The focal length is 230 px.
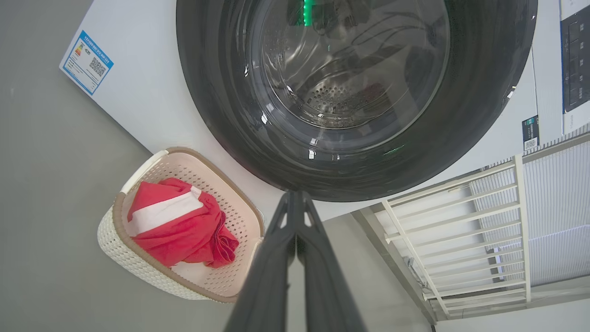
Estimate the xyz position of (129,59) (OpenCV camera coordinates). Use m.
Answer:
(-0.273, -0.169, 0.367)

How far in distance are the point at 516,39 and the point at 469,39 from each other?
0.153 ft

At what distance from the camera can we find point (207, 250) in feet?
1.450

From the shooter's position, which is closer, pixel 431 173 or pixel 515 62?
pixel 515 62

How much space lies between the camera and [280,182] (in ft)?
1.414

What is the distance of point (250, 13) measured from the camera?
1.040 feet

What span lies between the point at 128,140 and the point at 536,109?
74.1 cm

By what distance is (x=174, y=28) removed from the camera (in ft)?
1.091

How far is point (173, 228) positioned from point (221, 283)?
0.149 m

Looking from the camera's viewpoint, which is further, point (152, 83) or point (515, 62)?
point (152, 83)

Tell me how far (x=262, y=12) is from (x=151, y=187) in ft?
1.097

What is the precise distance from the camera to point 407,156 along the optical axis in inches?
14.52

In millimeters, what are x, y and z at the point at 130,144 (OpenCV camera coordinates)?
(-352, -35, 480)

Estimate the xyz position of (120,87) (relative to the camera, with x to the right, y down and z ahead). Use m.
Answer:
(-0.313, -0.132, 0.397)

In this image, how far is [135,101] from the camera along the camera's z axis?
410 millimetres

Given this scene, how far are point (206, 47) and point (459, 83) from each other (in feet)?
1.150

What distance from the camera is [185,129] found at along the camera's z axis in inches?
16.97

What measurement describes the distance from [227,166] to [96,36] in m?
0.307

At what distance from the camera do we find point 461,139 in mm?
322

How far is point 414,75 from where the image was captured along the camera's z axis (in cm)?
33.5

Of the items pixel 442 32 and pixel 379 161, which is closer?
pixel 442 32
